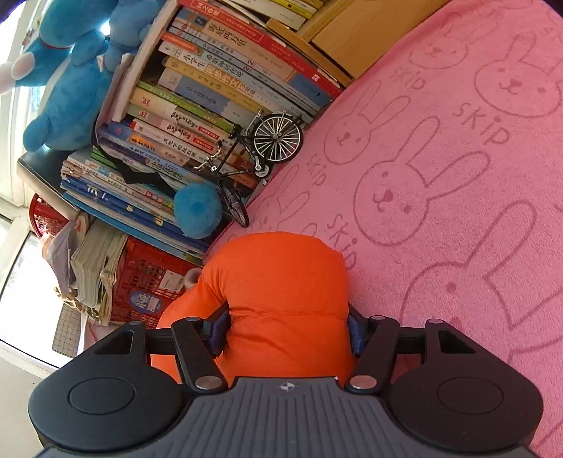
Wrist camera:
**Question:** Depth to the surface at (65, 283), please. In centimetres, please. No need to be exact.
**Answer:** 39

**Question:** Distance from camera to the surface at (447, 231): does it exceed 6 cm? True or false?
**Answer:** True.

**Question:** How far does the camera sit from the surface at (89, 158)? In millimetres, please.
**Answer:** 289

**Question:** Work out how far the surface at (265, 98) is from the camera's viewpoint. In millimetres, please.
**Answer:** 297

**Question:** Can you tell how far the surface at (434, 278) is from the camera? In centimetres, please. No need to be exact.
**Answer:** 12

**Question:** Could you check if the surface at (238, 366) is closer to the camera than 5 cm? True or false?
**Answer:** False.

